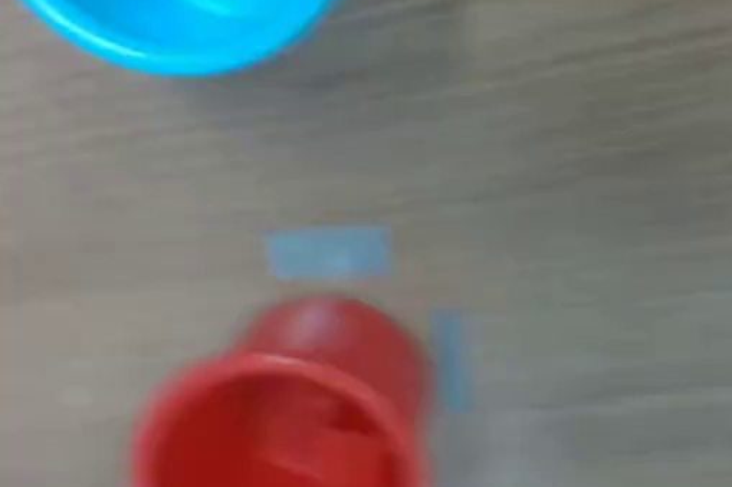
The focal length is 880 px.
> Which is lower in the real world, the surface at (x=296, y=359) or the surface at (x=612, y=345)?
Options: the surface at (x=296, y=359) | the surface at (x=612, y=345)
the surface at (x=612, y=345)
